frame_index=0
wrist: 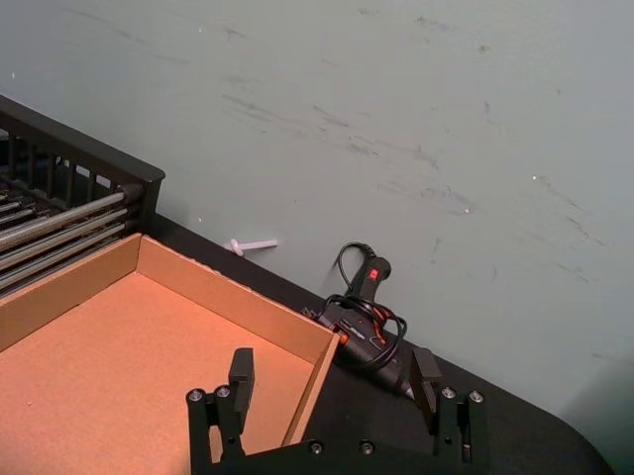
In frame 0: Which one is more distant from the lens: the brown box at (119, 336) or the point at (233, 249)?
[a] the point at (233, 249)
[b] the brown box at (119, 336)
[a] the point at (233, 249)
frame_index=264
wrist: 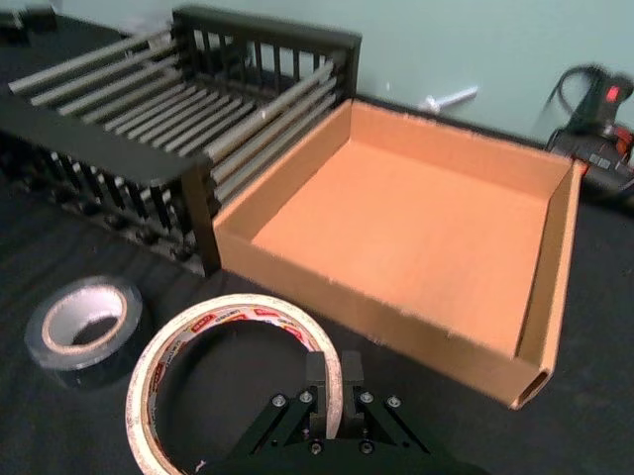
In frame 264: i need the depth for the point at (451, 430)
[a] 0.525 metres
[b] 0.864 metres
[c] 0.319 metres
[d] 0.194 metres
[d] 0.194 metres
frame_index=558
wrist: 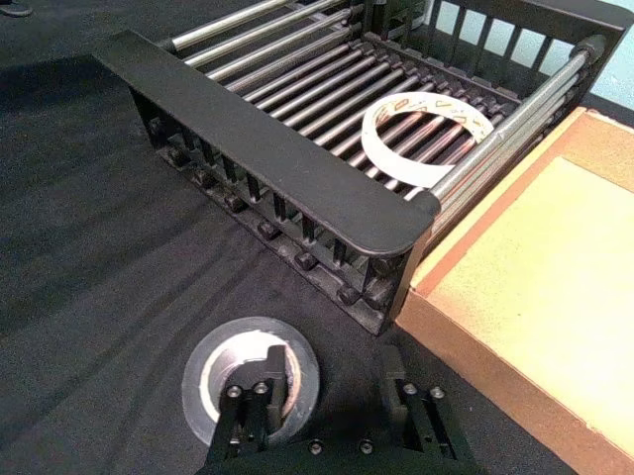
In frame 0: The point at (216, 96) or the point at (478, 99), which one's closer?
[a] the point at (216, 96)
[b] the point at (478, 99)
[b] the point at (478, 99)
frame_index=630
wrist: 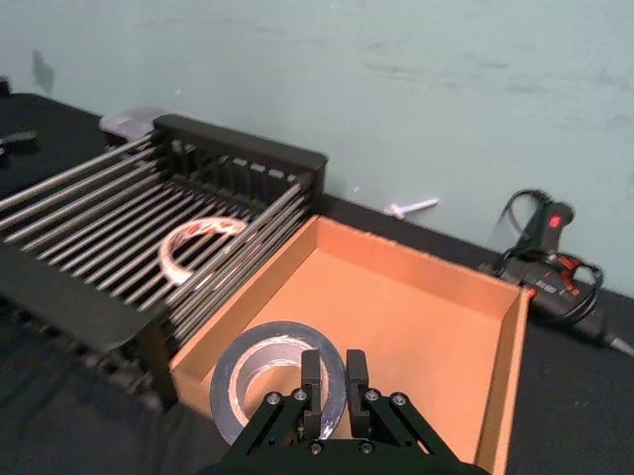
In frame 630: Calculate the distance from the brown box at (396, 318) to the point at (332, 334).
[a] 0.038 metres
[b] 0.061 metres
[b] 0.061 metres
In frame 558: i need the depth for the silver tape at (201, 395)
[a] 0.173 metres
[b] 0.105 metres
[a] 0.173 metres
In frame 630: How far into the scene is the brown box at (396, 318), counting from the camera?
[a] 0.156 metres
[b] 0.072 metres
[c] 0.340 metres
[c] 0.340 metres
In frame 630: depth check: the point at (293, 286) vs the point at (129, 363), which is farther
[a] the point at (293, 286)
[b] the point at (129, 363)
[a] the point at (293, 286)
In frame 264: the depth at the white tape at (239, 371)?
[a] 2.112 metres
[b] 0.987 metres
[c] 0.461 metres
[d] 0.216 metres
[d] 0.216 metres
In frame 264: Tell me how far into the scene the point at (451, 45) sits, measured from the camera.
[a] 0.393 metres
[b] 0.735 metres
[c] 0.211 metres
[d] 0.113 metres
[a] 0.393 metres
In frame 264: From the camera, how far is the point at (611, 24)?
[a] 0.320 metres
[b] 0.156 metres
[a] 0.320 metres
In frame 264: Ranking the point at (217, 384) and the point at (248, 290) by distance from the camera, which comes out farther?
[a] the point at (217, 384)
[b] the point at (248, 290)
[b] the point at (248, 290)
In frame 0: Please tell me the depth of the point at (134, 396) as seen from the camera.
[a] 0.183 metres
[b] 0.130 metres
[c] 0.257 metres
[c] 0.257 metres
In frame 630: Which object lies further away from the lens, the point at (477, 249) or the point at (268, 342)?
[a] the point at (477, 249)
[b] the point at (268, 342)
[a] the point at (477, 249)
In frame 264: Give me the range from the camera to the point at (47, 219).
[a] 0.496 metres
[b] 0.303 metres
[b] 0.303 metres
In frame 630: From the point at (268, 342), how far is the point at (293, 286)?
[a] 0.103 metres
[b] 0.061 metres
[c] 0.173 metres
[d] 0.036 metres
[c] 0.173 metres
